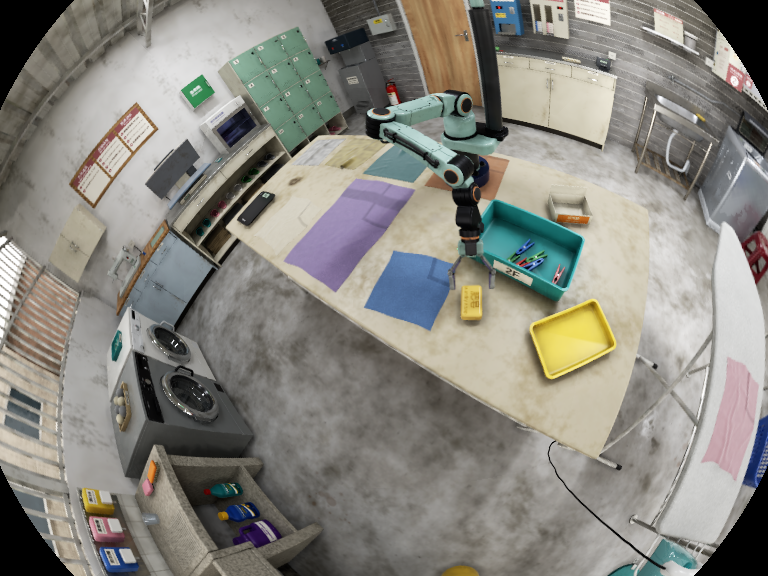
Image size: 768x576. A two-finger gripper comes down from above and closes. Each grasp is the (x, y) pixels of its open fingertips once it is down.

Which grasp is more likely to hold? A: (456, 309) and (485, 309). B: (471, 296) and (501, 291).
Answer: A

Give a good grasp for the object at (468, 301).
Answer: [[456, 305], [485, 304]]

